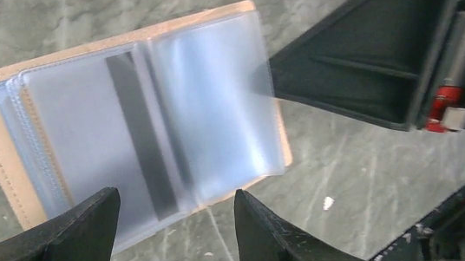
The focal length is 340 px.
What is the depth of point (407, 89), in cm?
14.7
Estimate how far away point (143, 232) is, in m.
0.19
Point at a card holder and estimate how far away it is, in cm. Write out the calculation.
Position in the image: (166, 116)
Opposite edges: (120, 40), (175, 220)
Span in pixels = sqrt((175 - 120)^2 + (220 - 40)^2) = 188 px
True span ≈ 10.2 cm
Distance = focal length * true span / span in pixels = 340 * 10.2 / 188 = 18.4 cm
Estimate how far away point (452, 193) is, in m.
0.33
